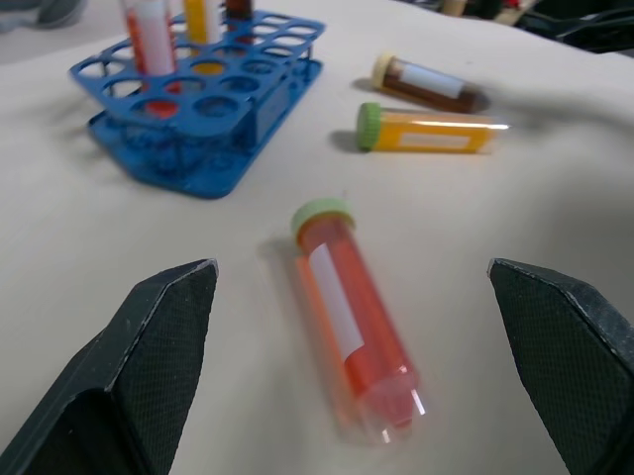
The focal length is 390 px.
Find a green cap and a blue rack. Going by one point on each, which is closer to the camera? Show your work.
Green cap: pixel (320, 207), depth ≈ 20.0 cm
Blue rack: pixel (188, 133), depth ≈ 22.1 cm
Depths: 20.0 < 22.1
Closer: green cap
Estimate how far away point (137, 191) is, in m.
0.245
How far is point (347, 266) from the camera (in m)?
0.175
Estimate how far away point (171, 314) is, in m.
0.073
